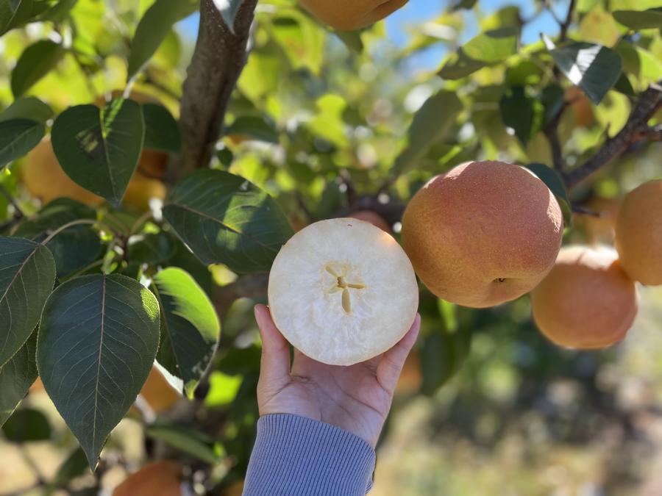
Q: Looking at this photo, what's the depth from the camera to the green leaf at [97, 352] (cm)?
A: 51
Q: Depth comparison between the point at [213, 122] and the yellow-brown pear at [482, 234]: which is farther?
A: point at [213, 122]
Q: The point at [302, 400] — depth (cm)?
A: 60
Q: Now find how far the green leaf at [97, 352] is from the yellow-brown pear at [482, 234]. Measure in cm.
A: 23
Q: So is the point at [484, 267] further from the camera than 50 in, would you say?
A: No.
